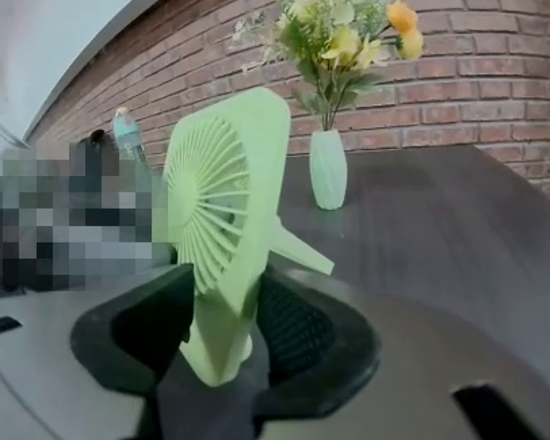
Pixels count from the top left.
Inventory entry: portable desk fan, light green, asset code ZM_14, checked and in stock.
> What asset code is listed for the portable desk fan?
The asset code listed for the portable desk fan is ZM_14.
> Which lies at a shorter distance from the camera: the point at 293,77 or the point at 220,261?
The point at 220,261.
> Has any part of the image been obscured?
Yes, an area on the left side is pixelated so its details can't be made out.
> Is the fan near 224,221 out past 0.08 meters from the camera? True or false?
True.
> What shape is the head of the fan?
A square with rounded corners
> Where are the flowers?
The flowers are in a pale green vase standing on the dark table.
